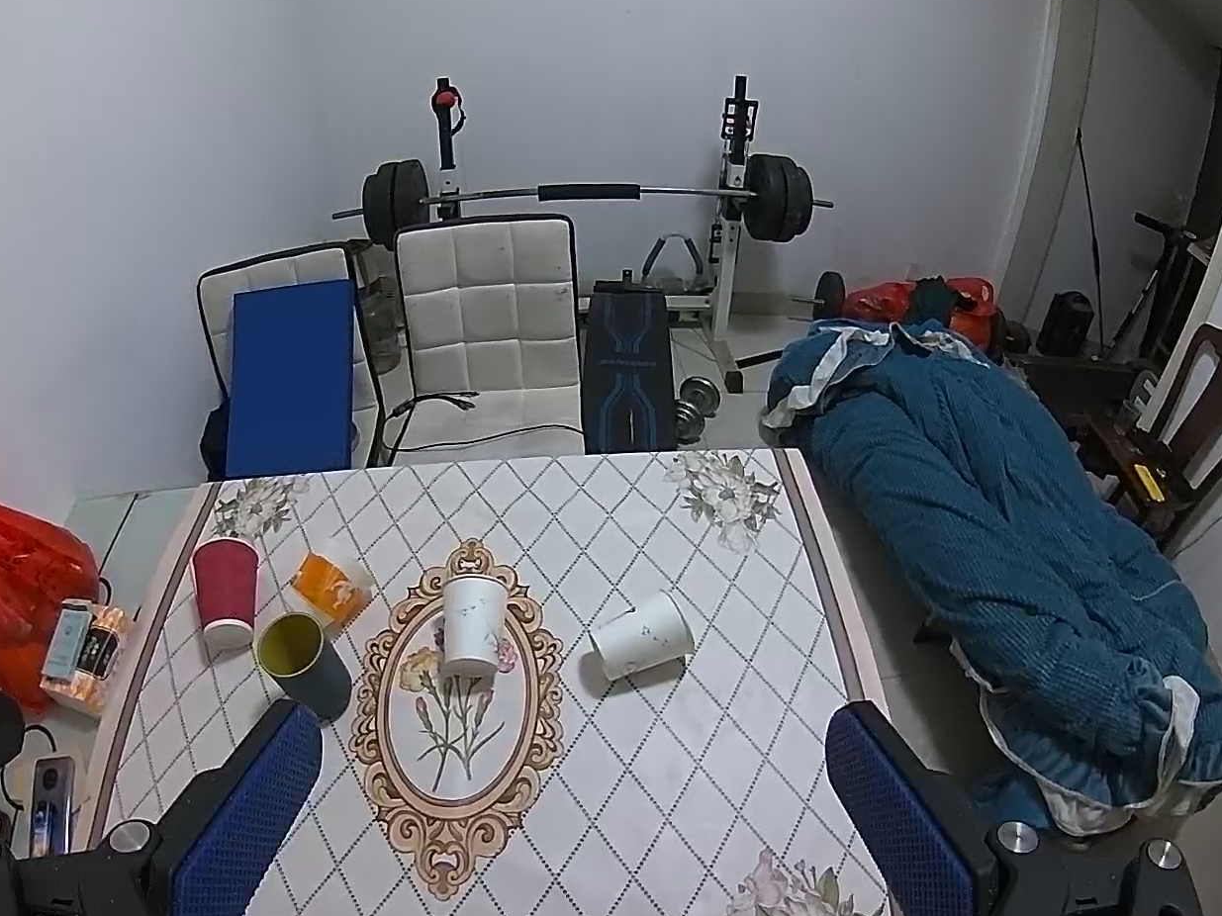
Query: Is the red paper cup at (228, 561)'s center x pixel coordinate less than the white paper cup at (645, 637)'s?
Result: yes
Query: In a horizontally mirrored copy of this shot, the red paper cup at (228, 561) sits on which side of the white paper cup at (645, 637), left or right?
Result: right
